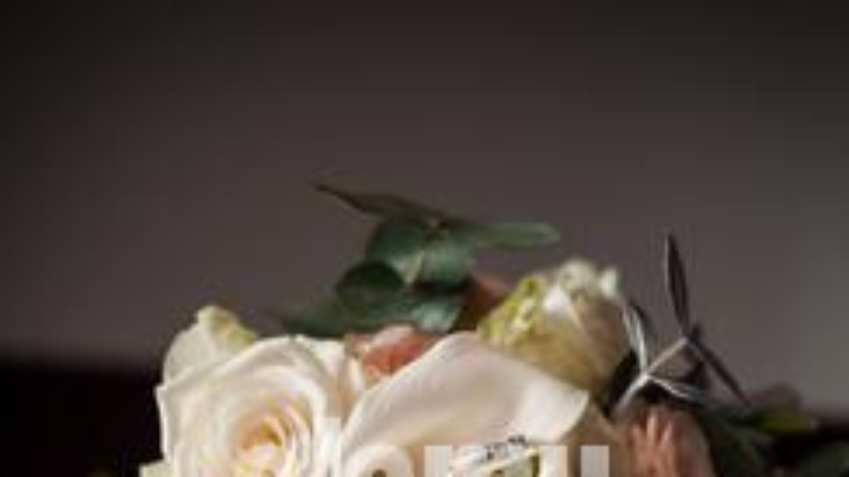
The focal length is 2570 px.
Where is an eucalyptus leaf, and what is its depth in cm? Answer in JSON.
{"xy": [422, 252], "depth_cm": 77.8}
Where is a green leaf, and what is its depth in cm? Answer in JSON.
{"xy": [384, 203], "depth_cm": 79.1}
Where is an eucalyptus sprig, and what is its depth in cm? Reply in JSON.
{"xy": [408, 266], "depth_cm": 77.9}
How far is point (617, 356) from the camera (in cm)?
76.2
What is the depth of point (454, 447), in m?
0.710
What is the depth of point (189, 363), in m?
0.738
